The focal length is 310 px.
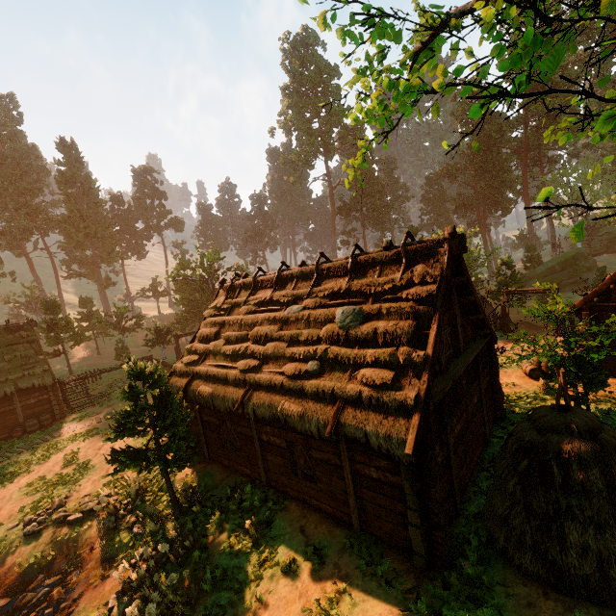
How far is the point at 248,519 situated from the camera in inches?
411

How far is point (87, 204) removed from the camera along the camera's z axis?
5494 cm

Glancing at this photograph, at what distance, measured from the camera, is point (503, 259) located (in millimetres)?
28266

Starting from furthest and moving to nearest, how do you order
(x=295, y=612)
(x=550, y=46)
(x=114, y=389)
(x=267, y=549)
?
(x=114, y=389)
(x=267, y=549)
(x=295, y=612)
(x=550, y=46)

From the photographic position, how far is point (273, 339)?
460 inches

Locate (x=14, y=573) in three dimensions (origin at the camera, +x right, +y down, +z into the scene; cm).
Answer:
(-1057, 956, 1111)

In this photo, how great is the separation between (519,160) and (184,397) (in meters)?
67.7

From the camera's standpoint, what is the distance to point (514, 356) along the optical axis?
1978 centimetres

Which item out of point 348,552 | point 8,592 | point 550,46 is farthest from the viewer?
point 8,592

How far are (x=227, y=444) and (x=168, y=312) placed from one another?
57.8 m

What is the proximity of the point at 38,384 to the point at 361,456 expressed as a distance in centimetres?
2605

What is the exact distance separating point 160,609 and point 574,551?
9350mm

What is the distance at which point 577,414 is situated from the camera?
6.37 m

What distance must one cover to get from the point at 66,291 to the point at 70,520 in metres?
80.9

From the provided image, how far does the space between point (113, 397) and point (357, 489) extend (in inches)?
1005

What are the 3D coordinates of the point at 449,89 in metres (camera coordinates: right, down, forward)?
(1.57, -2.42, 3.41)

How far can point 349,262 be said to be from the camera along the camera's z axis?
11.2 metres

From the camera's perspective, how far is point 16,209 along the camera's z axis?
49.2 metres

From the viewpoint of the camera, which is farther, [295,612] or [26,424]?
[26,424]

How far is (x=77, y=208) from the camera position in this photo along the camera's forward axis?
5281 centimetres

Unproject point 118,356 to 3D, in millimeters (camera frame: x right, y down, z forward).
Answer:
(-21319, 5479, 34719)

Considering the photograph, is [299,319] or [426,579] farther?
[299,319]

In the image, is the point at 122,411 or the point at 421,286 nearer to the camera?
the point at 421,286
